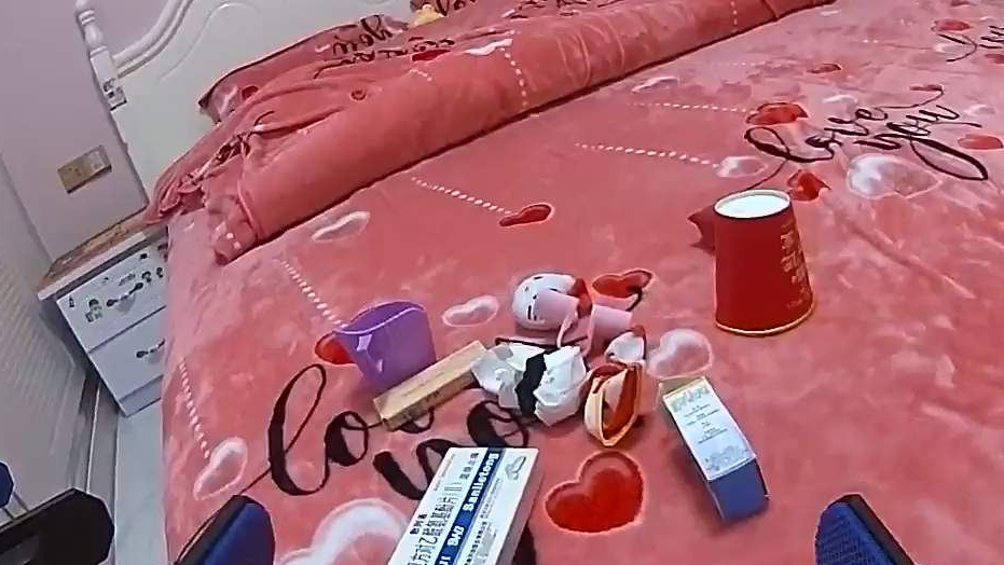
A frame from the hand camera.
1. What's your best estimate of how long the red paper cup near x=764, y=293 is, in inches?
3.7
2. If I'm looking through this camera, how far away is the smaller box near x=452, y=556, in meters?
0.310
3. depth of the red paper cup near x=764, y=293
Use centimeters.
41.0
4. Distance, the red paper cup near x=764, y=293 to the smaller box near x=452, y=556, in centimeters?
25.0
